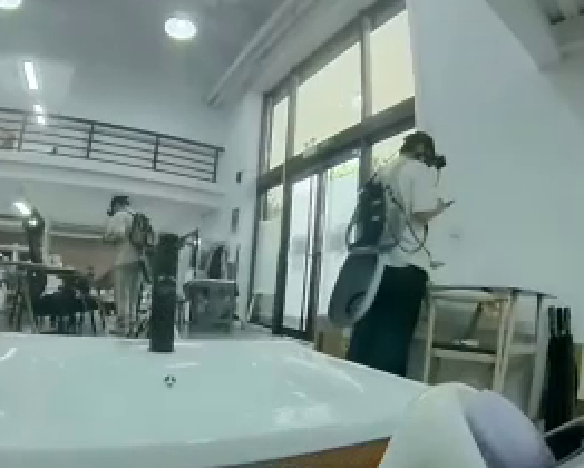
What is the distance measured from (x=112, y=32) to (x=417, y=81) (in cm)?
520.1

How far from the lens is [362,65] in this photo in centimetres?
425.7

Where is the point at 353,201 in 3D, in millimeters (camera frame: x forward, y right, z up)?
(4110, 729, 392)

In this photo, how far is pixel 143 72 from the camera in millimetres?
6099

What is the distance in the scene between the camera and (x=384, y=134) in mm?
3835

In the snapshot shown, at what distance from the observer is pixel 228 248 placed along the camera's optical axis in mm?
5809

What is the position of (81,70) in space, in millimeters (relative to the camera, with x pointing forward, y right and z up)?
(5417, -3701, 3221)

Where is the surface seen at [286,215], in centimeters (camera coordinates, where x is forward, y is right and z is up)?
(512.7, -8.0, 28.7)

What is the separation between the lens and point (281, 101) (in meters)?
5.94

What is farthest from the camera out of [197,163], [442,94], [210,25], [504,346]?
[197,163]

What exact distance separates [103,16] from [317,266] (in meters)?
5.42

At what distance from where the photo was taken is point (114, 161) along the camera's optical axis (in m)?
5.60

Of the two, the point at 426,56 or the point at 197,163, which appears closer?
the point at 426,56

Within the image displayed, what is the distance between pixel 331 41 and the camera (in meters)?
4.97

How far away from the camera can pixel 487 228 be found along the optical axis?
96.17 inches

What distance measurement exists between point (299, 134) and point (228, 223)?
1.99m

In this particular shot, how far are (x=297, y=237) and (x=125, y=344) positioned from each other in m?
4.43

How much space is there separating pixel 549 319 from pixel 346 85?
3.77 meters

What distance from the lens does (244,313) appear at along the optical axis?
5541 millimetres

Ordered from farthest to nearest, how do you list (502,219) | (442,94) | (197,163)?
1. (197,163)
2. (442,94)
3. (502,219)

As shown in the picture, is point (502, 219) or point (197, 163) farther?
point (197, 163)

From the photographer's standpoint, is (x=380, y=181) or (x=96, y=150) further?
(x=96, y=150)

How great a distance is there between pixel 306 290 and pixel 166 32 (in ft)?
16.29
